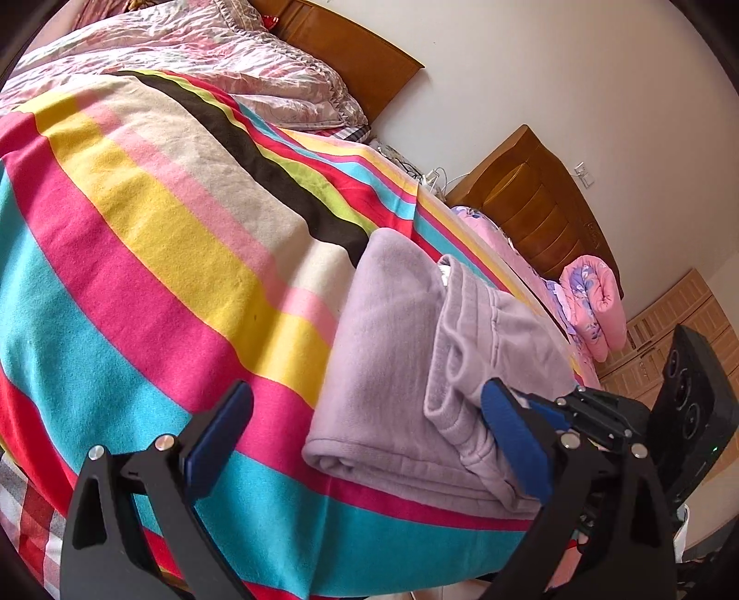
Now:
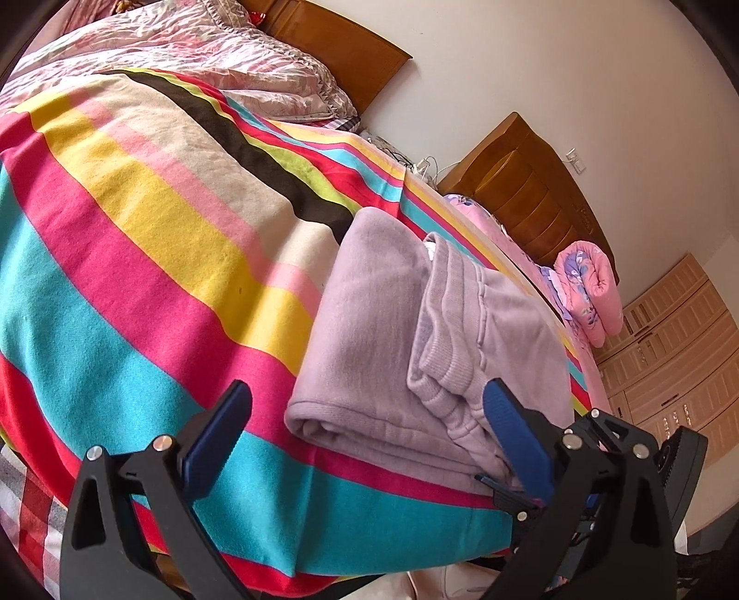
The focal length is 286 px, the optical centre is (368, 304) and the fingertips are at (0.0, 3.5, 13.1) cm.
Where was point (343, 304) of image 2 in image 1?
[361, 335]
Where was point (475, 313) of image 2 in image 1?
[487, 339]
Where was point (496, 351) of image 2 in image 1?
[507, 377]
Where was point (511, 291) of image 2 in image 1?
[522, 314]
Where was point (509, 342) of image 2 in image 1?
[520, 367]
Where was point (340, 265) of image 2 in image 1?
[356, 291]
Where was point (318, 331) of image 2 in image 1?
[336, 364]
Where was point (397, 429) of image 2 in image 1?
[413, 462]
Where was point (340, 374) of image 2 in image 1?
[359, 410]
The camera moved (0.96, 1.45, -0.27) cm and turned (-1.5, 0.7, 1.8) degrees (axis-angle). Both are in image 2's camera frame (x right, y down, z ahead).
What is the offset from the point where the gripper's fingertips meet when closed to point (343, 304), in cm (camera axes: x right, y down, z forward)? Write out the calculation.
In image 1: (361, 335)
Lens distortion: small
Corrected for the turn = (361, 335) rotated by (1.5, -0.7, -1.8) degrees = (358, 328)
Shift in y = 328 - 304 = 24 px
Pixels from centre = 328 - 304 = 24 px
Depth = (focal length * move down - pixels from centre * move ahead) / shift = (286 * 1.45 - 24 * (-0.27)) / 24 = (414.7 - (-6.48)) / 24 = 421.18 / 24 = 17.5 cm
Right of the camera = (x - centre x) * depth / focal length = (343 - 368) * 17.5 / 286 = -1.5 cm
Down from the camera = (y - centre y) * depth / focal length = (304 - 304) * 17.5 / 286 = 0.0 cm
Offset = (right, down, depth) - fingertips = (-1.5, 0.0, 17.5) - (0.0, 3.5, 13.1) = (-1.5, -3.5, 4.4) cm
Between the fingers? no
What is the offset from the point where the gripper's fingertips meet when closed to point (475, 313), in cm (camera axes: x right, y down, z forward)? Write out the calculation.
In image 1: (487, 339)
Lens distortion: too large to triangulate
Estimated depth ~ 21.4 cm
Right of the camera ~ 8.4 cm
Down from the camera ~ 0.7 cm
Offset = (right, down, depth) - fingertips = (8.4, 0.7, 21.4) - (0.0, 3.5, 13.1) = (8.4, -2.8, 8.3) cm
Between the fingers? no
